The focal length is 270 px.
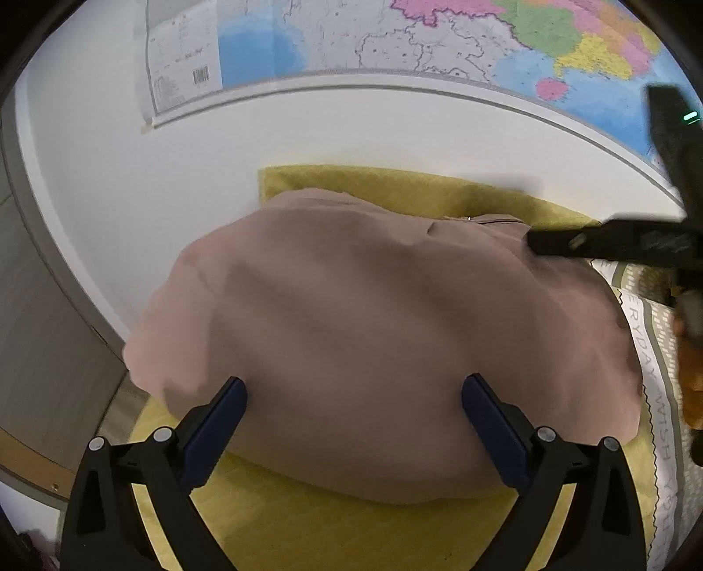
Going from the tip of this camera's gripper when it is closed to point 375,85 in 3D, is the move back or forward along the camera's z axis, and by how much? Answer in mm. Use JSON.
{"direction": "forward", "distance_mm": 76}

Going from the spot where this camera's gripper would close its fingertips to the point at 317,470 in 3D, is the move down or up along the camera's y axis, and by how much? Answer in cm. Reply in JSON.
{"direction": "down", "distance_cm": 3.7}

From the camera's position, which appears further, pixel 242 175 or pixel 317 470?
pixel 242 175

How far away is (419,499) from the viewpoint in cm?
8.7

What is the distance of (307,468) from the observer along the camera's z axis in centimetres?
9.7

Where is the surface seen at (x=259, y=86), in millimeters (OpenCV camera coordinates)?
(-104, -240, 219)

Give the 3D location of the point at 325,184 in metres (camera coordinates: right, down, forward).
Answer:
(-0.030, -0.129, 0.283)

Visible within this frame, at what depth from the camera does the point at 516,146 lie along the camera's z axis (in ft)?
0.696

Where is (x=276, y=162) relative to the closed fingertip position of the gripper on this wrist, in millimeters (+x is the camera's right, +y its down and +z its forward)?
(-91, -200, 156)

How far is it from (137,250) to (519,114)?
682 millimetres

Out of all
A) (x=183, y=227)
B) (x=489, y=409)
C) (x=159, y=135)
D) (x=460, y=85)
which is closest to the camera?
(x=489, y=409)

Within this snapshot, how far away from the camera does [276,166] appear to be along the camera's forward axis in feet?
0.949

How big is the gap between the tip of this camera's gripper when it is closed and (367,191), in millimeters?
214

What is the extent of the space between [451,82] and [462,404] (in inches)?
10.85

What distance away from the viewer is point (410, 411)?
103mm

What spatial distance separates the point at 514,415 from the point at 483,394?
16 millimetres

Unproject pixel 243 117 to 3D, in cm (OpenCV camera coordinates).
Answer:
(-13.0, -21.7, 24.9)

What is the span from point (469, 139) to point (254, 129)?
0.244 m

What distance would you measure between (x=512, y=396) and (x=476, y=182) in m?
0.238

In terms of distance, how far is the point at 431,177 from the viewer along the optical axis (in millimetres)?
260

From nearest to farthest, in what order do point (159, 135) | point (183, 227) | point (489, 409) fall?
1. point (489, 409)
2. point (159, 135)
3. point (183, 227)

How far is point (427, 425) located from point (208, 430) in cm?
8.4

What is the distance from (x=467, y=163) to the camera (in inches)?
9.55

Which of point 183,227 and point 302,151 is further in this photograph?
point 183,227

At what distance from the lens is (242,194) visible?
32.4 cm

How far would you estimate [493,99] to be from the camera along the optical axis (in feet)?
0.609

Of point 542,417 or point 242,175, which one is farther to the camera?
point 242,175
